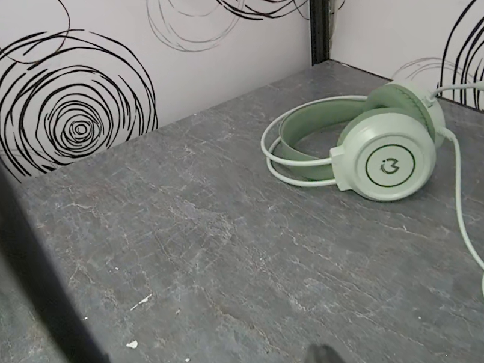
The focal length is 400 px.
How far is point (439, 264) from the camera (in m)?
0.391
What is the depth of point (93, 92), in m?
0.722
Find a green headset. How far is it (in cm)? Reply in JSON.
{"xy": [382, 159], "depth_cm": 44.3}
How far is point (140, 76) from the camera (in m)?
0.751
